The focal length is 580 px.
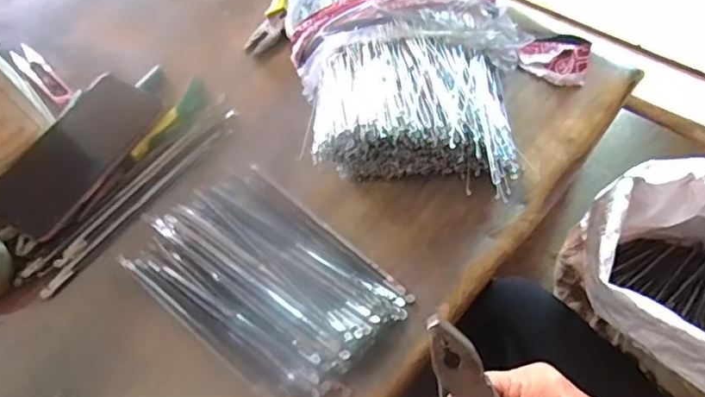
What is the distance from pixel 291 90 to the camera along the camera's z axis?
57.0cm

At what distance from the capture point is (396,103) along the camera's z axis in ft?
1.503

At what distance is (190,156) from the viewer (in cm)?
54.0

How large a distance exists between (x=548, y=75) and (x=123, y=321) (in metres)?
0.420

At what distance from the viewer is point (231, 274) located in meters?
0.466

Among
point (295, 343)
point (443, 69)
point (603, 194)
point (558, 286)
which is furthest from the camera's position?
point (558, 286)

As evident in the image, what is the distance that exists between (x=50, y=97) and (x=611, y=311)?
562 millimetres

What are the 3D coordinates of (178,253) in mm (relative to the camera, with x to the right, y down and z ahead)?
(-136, 44, 489)

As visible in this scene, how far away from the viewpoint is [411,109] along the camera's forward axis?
45.3 cm

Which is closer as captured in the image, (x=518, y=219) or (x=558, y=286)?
(x=518, y=219)

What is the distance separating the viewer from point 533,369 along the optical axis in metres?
0.295

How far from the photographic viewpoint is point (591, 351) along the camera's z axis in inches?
21.78

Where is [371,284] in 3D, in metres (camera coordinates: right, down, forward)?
(0.015, 0.065, 0.443)

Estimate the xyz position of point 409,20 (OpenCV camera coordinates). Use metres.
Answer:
(0.049, -0.148, 0.491)

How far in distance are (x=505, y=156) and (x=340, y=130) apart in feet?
0.431

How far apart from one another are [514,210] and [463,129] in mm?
87

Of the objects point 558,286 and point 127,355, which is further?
point 558,286

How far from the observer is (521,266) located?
115.1 cm

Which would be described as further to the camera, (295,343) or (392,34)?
(392,34)

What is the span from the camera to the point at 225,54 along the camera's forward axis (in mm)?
589

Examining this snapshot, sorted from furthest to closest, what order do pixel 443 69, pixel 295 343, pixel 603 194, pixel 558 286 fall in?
pixel 558 286, pixel 603 194, pixel 443 69, pixel 295 343

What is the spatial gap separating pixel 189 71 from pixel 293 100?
10.3 centimetres

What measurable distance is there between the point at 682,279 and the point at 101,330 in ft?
2.130
